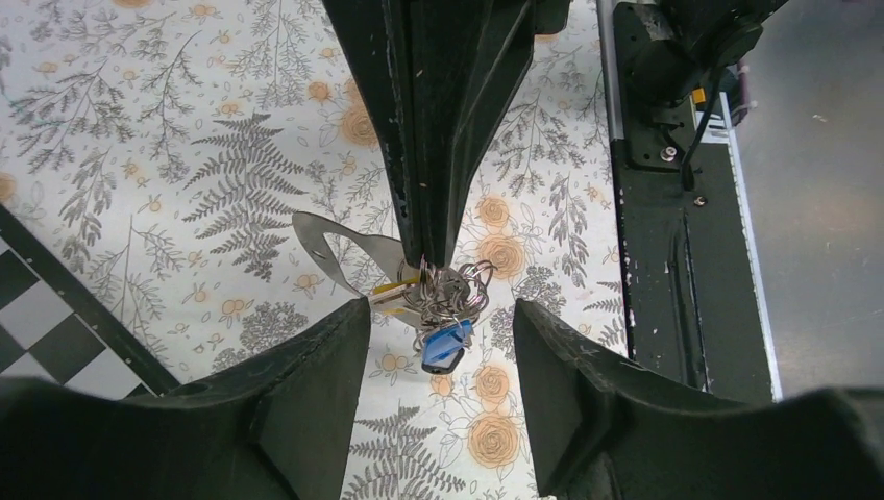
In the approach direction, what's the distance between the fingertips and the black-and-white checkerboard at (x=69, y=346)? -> 7 cm or so.
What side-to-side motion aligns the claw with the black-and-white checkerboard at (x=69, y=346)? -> Close to 26 cm to the left.
